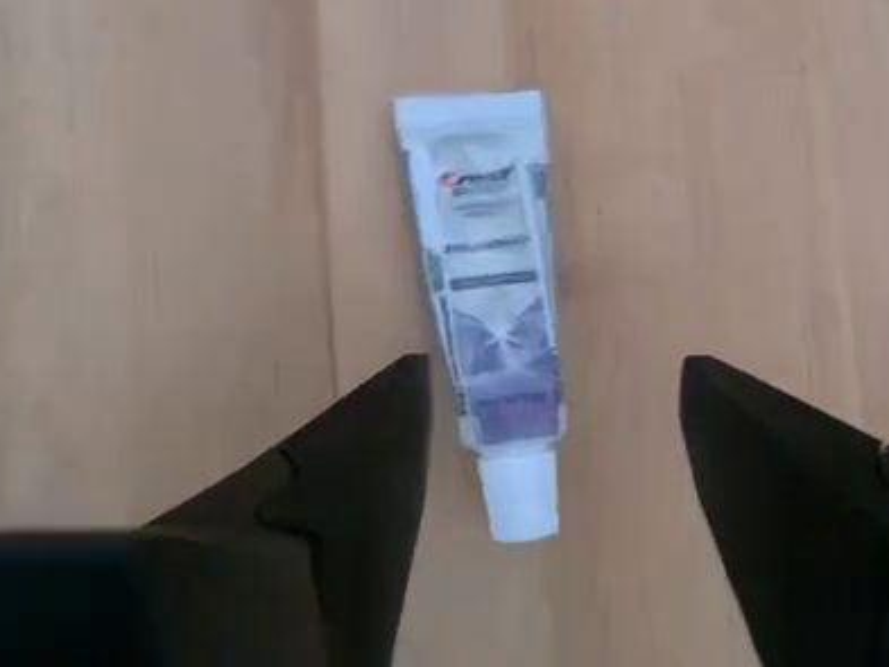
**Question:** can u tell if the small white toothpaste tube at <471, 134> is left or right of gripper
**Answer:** Left

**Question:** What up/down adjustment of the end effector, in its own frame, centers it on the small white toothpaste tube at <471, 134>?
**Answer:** 26 mm up

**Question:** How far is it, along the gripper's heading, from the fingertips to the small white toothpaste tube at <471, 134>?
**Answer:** 78 mm

